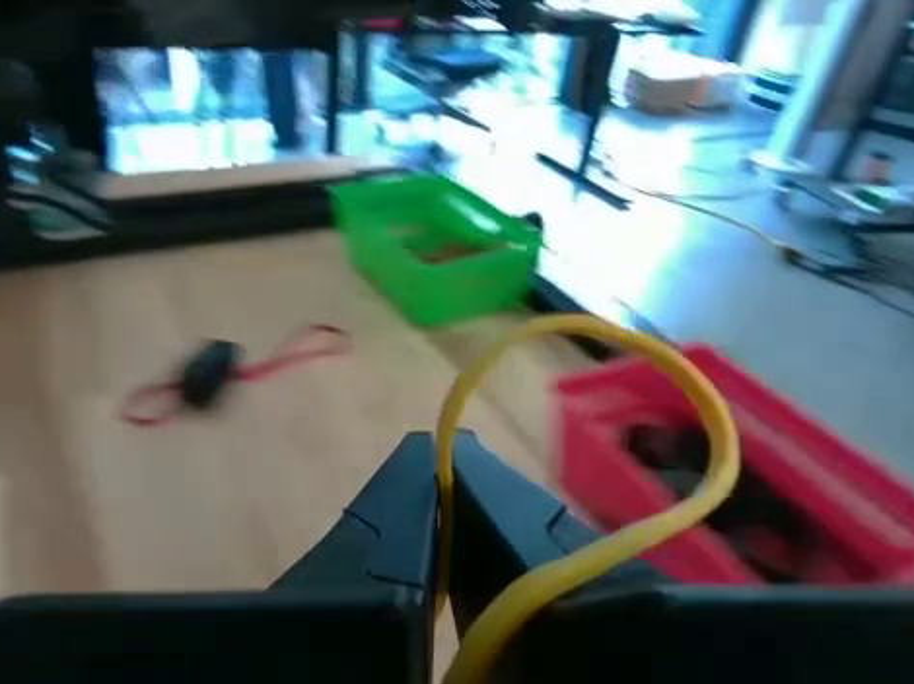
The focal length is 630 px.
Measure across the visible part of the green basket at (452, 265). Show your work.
True size ≈ 14.1 cm
Edges: (353, 261), (533, 228)
Apparent size = √((533 - 353)² + (261 - 228)²) = 183 px
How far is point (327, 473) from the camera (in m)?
0.33
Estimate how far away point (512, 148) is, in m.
3.50
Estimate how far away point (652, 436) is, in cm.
34.5
